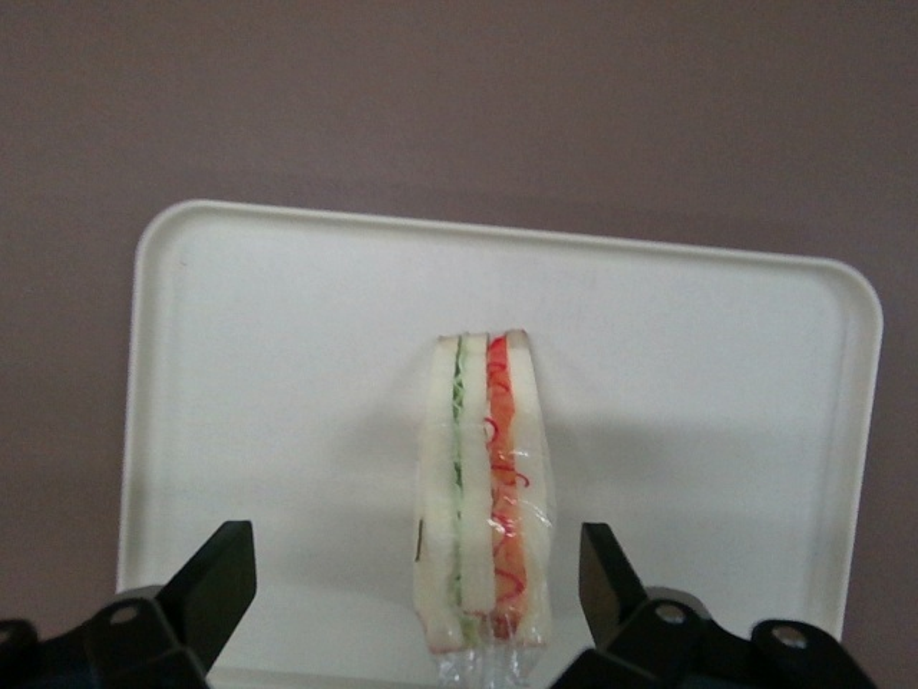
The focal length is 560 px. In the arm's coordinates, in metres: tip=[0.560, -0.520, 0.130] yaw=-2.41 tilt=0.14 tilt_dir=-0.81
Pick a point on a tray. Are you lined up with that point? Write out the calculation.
Tray: at (286, 375)
Spot straight below the gripper: (432, 479)
Offset right in the picture ~ -0.079 m
Offset up in the picture ~ 0.038 m
Picture right, in the arm's axes = (cos(yaw), sin(yaw)) = (cos(-2.41), sin(-2.41)) = (-0.744, -0.668)
Picture up, in the arm's axes = (-sin(yaw), cos(yaw)) = (0.668, -0.744)
Move = offset right * picture right + offset up * picture up = -0.079 * (-0.744, -0.668) + 0.038 * (0.668, -0.744) = (0.084, 0.025) m
Goal = tip + move = (0.560, -0.520) + (0.084, 0.025) = (0.644, -0.495) m
Length of the move = sqrt(0.084**2 + 0.025**2) = 0.088 m
Lined up (within 0.02 m)? 0.088 >= 0.02, so no
